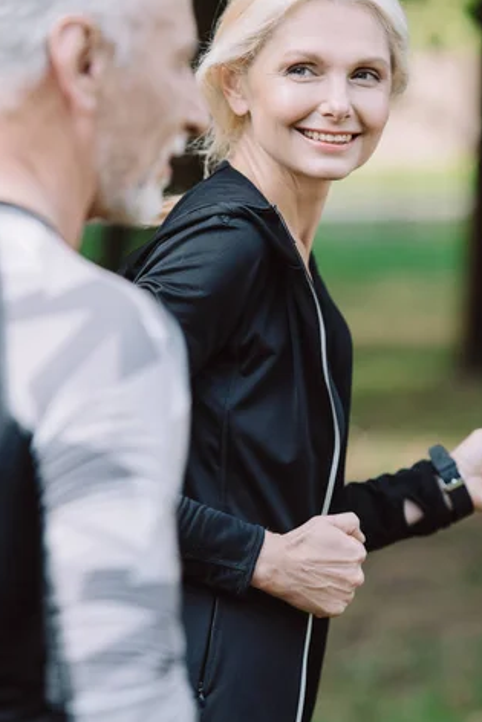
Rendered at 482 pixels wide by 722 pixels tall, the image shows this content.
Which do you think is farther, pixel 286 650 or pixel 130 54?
pixel 286 650

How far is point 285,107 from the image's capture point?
7.38 ft

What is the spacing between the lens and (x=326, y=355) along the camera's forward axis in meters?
2.26

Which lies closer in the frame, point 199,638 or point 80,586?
point 80,586

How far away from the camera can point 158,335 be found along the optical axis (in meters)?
1.36

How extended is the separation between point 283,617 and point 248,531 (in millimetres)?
175

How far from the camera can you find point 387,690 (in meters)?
6.30

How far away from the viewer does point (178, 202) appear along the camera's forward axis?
2.31m

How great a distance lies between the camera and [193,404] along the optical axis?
83.5 inches

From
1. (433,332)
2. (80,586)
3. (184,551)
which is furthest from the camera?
(433,332)

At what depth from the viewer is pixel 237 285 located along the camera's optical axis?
2.10 m

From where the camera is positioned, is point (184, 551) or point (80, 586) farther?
point (184, 551)

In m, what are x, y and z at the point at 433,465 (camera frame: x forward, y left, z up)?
(2.51, -0.32, -0.17)

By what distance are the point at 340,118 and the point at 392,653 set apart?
5006mm

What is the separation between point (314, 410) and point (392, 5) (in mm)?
633

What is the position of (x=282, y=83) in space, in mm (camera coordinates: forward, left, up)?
(2258, -62, 416)

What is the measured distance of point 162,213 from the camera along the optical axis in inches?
94.4

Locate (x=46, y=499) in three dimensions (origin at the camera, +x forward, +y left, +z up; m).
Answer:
(1.32, 0.17, -0.12)

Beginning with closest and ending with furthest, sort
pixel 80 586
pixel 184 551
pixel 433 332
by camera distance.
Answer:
pixel 80 586 < pixel 184 551 < pixel 433 332

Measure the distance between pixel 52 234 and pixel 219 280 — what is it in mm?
713

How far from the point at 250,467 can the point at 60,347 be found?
842mm

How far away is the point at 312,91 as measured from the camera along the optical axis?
7.37 feet

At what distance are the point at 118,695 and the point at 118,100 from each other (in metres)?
0.56
